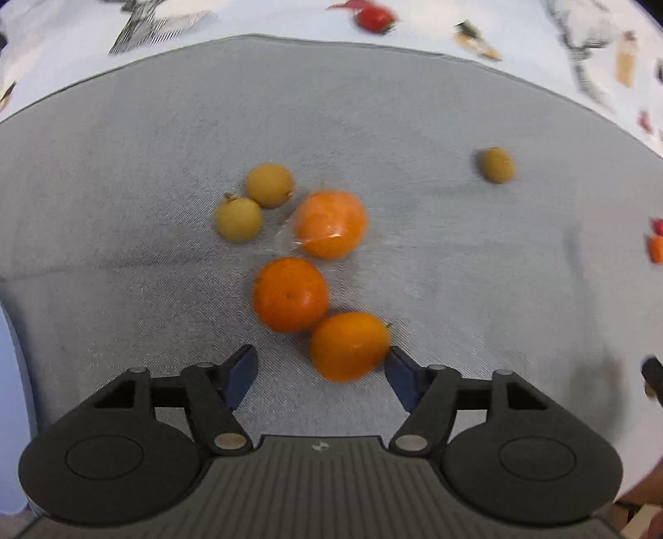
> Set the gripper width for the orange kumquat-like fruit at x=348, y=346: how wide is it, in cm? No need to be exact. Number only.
4
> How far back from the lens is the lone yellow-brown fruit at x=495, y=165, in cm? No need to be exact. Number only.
19
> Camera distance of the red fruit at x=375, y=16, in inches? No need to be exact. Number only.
8
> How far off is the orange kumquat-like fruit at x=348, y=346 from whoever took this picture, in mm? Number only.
134
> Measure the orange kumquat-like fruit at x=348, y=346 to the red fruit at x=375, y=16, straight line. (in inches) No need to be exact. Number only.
11
